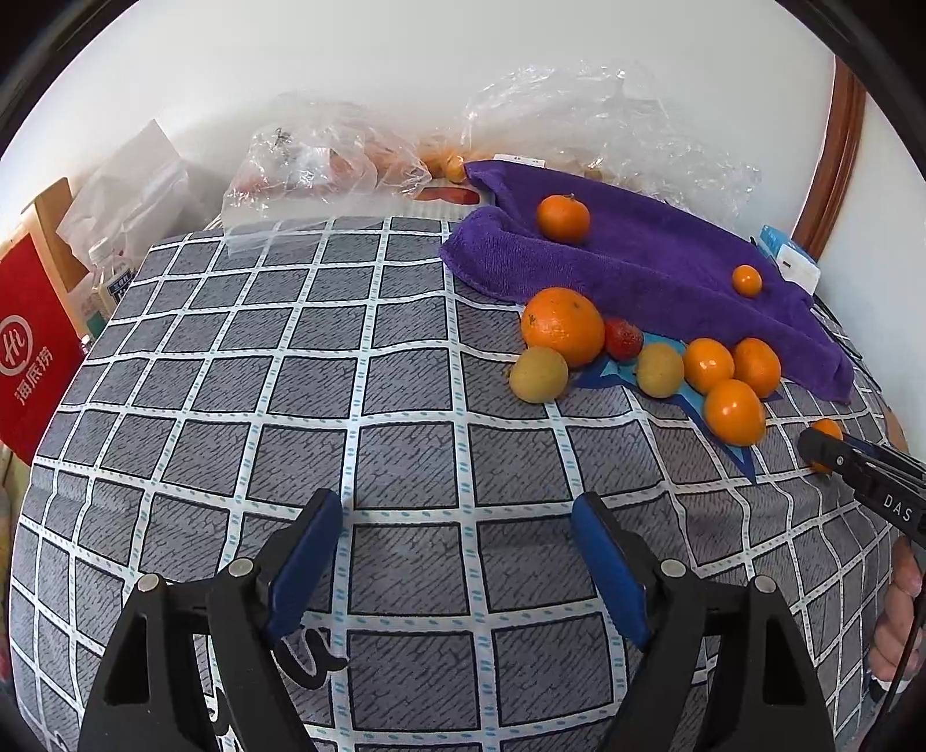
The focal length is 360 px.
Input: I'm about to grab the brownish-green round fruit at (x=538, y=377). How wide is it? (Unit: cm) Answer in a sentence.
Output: A grasp on the brownish-green round fruit at (x=538, y=377) requires a jaw opening of about 2.3 centimeters.
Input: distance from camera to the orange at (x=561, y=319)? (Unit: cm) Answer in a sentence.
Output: From the lens, the orange at (x=561, y=319) is about 14.9 centimeters away.
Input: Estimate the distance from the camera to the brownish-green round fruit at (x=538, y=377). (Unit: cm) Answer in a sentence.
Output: The brownish-green round fruit at (x=538, y=377) has a depth from the camera of 14.2 centimeters.
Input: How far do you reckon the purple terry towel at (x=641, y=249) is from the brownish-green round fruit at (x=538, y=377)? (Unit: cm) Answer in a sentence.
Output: The distance separating the purple terry towel at (x=641, y=249) and the brownish-green round fruit at (x=538, y=377) is roughly 21.7 centimeters.
